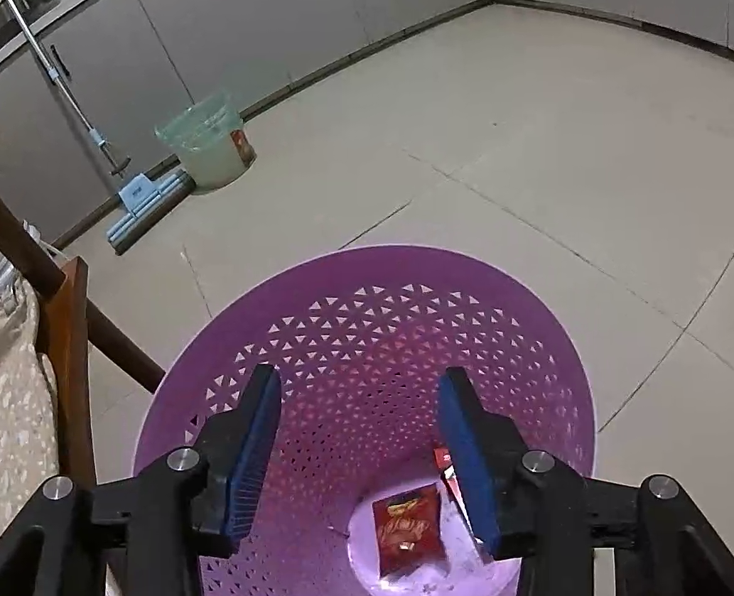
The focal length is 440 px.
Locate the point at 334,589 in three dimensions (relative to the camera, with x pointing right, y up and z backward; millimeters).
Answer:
(-24, -229, -286)

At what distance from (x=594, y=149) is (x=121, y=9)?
58.00 inches

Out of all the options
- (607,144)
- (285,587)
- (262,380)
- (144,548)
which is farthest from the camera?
(607,144)

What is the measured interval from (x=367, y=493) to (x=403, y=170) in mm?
810

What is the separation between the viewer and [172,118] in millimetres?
1362

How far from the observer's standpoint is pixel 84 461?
0.202 m

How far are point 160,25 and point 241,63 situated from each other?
34.3cm

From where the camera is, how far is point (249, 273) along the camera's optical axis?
93.6 cm

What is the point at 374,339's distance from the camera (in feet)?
0.929

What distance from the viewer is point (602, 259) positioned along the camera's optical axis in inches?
26.89

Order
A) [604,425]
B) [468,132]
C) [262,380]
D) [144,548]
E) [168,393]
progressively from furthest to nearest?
[468,132]
[604,425]
[168,393]
[262,380]
[144,548]

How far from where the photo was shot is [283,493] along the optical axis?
29.5cm

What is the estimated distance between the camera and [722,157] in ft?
2.373

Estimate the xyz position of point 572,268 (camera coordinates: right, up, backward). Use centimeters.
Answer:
(35.5, 4.6, -69.4)

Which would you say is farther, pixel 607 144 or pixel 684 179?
pixel 607 144

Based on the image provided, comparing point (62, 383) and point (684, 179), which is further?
point (684, 179)

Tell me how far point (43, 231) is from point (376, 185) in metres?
1.275

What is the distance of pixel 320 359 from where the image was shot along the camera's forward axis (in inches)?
11.16

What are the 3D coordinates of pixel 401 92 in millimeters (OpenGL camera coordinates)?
(116, 661, -1298)

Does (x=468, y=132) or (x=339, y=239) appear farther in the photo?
(x=468, y=132)

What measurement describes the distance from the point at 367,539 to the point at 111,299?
3.308 feet

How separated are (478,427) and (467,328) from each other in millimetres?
158

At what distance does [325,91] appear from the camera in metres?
1.487
